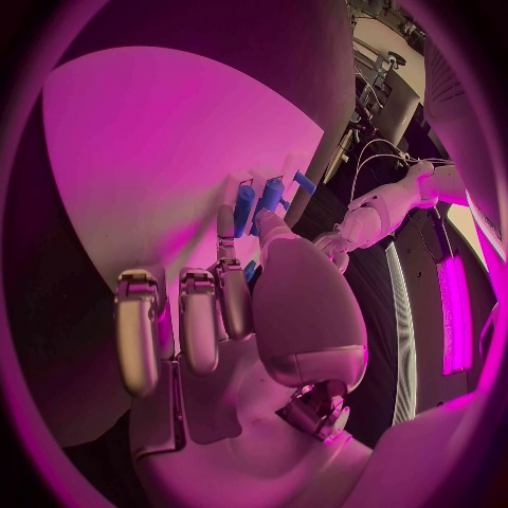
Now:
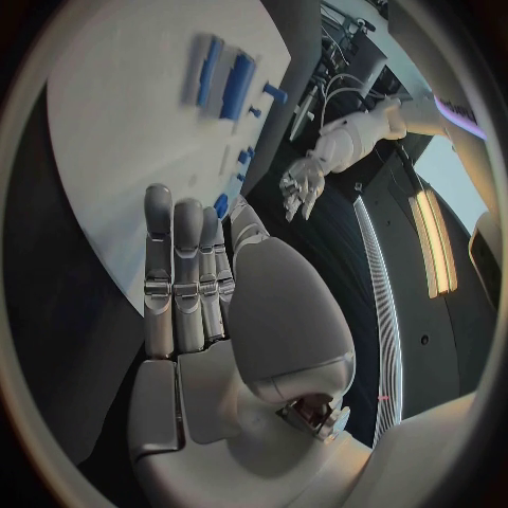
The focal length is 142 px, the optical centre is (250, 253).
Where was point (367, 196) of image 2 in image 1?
[400, 242]
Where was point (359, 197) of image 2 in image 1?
[392, 243]
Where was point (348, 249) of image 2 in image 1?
[376, 300]
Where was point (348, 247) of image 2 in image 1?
[376, 298]
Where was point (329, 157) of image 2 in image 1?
[355, 238]
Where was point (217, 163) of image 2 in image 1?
[247, 248]
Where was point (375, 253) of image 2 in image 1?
[403, 305]
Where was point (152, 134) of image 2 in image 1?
[192, 262]
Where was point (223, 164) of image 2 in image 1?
[253, 245]
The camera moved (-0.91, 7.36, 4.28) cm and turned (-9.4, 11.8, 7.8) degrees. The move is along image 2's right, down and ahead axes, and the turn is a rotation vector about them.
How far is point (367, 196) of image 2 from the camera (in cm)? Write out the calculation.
In image 1: (400, 242)
Lens distortion: too large to triangulate
Estimated depth ≈ 232.5 cm
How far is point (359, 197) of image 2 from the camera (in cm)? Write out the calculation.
In image 1: (392, 243)
Lens distortion: too large to triangulate
Estimated depth ≈ 255.4 cm
